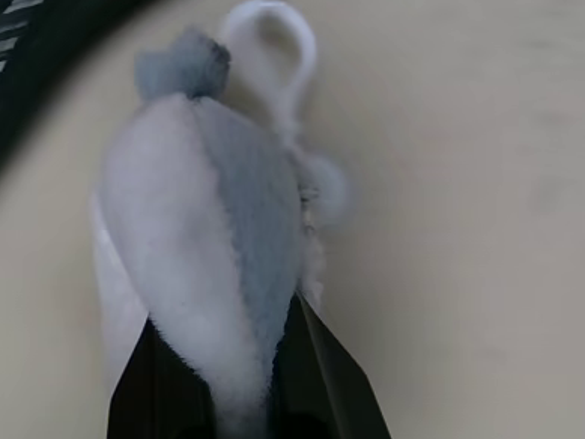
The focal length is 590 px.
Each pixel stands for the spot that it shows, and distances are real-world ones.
Between the spot at pixel column 253, row 48 and the spot at pixel column 304, row 60, the distance is 2cm.
A straight line from the spot at pixel column 262, row 93 to the spot at pixel column 209, row 12 would be 3cm long.
The straight-line distance between the spot at pixel column 104, row 56 and the spot at pixel column 65, row 92 is 2cm.
Looking through the camera, the spot at pixel column 75, row 217 is about 20cm away.
From where the picture was taken, the spot at pixel column 262, row 93 is about 22cm away.
The z-distance from the camera to the spot at pixel column 209, row 12 is 20cm.
The spot at pixel column 104, row 56 appears at a camera distance of 20cm.
The distance from the camera to the spot at pixel column 253, row 48 is 21cm.
